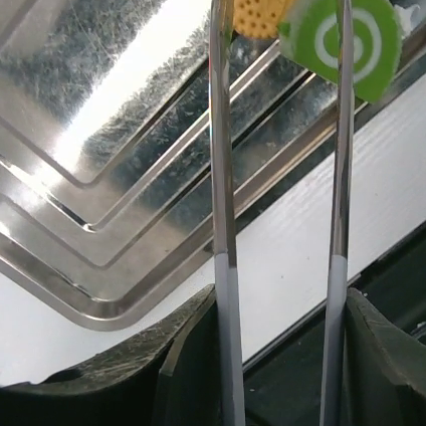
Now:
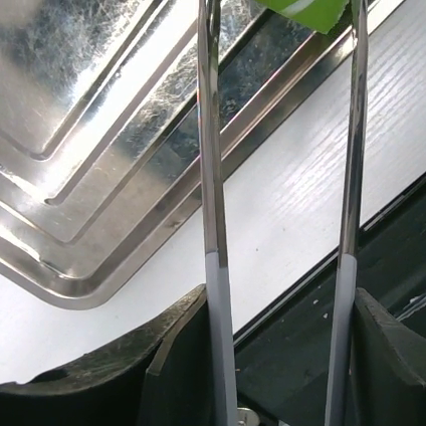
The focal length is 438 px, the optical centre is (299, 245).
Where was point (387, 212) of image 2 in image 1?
[401, 244]
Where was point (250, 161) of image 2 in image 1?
[283, 196]
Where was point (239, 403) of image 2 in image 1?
[251, 422]
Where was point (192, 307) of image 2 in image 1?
on the gripper
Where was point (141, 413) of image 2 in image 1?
on the gripper
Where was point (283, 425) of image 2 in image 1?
out of view
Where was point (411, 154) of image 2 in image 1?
out of view
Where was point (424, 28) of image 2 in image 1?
out of view
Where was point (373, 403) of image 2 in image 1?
on the gripper
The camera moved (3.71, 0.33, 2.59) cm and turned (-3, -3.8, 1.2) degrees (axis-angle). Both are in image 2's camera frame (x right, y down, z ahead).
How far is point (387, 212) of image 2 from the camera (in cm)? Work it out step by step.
In image 1: (401, 244)
Lens distortion: small
Corrected for the turn = (401, 244) rotated by (3, 3.8, -1.2) degrees = (432, 218)
Parallax in x = 432 − 387 = 45 px
Pixels from centre = 432 − 299 = 133 px
Depth = (focal length × move right − pixels from centre × move ahead) / parallax = (438 × 3.71 − 133 × 2.59) / 45 = (1624.98 − 344.47) / 45 = 1280.51 / 45 = 28.5 cm
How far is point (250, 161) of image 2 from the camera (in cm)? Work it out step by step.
In image 1: (283, 196)
Lens distortion: small
Corrected for the turn = (283, 196) rotated by (3, 3.8, -1.2) degrees = (311, 173)
Parallax in x = 311 − 250 = 61 px
Pixels from centre = 311 − 299 = 12 px
Depth = (focal length × move right − pixels from centre × move ahead) / parallax = (438 × 3.71 − 12 × 2.59) / 61 = (1624.98 − 31.08) / 61 = 1593.9 / 61 = 26.1 cm
